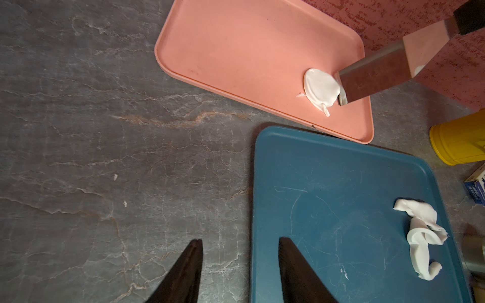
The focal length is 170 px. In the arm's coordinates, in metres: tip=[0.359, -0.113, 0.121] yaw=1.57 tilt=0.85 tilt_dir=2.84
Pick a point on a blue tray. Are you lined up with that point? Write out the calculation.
Blue tray: at (329, 184)
Going straight down, the gripper lands at: (209, 229)
Gap right in the picture ≈ 0.176 m
Gap up in the picture ≈ 0.054 m
Picture right, in the arm's axes = (cos(yaw), sin(yaw)) = (cos(1.57), sin(1.57)) = (0.001, 1.000)
Picture up, in the arm's axes = (-sin(yaw), cos(yaw)) = (-1.000, 0.001)
Move = gap right · picture right + gap up · picture up = 0.176 · (0.001, 1.000) + 0.054 · (-1.000, 0.001) = (-0.054, 0.176) m
New position = tip + move = (0.359, -0.113) + (-0.054, 0.176) = (0.305, 0.063) m
Length of the move = √((-0.054)² + 0.176²) = 0.184 m
Lined up (within 0.02 m)? 0.184 ≥ 0.02, so no
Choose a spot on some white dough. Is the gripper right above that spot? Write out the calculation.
White dough: at (320, 85)
Going straight down, the gripper lands at: (209, 229)
Gap right in the picture ≈ 0.189 m
Gap up in the picture ≈ 0.224 m
Picture right, in the arm's axes = (cos(yaw), sin(yaw)) = (cos(1.57), sin(1.57)) = (0.001, 1.000)
Picture up, in the arm's axes = (-sin(yaw), cos(yaw)) = (-1.000, 0.001)
Move = gap right · picture right + gap up · picture up = 0.189 · (0.001, 1.000) + 0.224 · (-1.000, 0.001) = (-0.224, 0.189) m
New position = tip + move = (0.359, -0.113) + (-0.224, 0.189) = (0.135, 0.076) m
Length of the move = √((-0.224)² + 0.189²) = 0.293 m
Lined up (within 0.02 m)? 0.293 ≥ 0.02, so no
